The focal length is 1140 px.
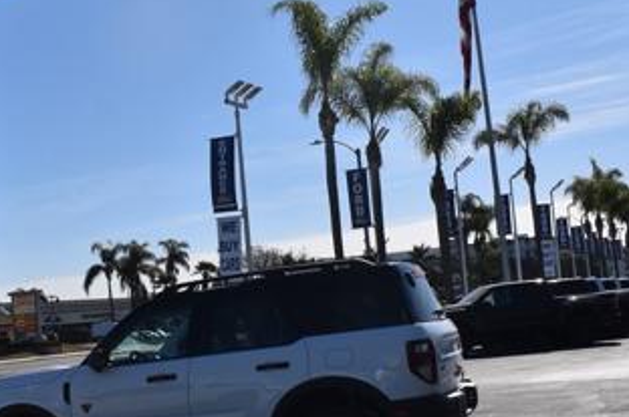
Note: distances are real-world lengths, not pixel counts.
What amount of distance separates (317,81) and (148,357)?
2409cm

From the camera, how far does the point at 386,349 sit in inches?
337

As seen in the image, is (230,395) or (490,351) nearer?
(230,395)

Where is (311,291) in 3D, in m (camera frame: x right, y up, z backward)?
(-0.03, -0.65, -8.96)

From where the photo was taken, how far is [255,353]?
8.86m

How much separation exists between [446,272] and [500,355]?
556 inches

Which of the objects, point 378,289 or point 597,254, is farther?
point 597,254

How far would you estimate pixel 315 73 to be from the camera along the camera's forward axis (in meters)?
32.7

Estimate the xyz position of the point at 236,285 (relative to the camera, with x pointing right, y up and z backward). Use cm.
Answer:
(-63, -62, -921)

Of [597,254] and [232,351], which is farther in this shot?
[597,254]

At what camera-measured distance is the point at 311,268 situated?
9119 millimetres

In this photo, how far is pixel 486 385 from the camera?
18.4m

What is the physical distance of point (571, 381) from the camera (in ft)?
58.1

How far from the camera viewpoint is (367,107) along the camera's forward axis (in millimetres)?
37732

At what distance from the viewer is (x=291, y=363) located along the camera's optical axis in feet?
28.6

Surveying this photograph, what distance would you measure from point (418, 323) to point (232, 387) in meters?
1.51

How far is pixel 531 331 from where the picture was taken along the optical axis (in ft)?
90.7

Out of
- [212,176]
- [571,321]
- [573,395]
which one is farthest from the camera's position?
[571,321]

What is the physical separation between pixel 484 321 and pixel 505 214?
18.5m

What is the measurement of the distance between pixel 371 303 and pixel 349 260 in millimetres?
394

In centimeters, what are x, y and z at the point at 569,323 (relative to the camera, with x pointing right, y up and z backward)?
(594, -269, -2763)

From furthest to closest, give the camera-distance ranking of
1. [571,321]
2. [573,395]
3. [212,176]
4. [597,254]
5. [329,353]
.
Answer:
[597,254], [571,321], [212,176], [573,395], [329,353]

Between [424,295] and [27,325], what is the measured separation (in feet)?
210
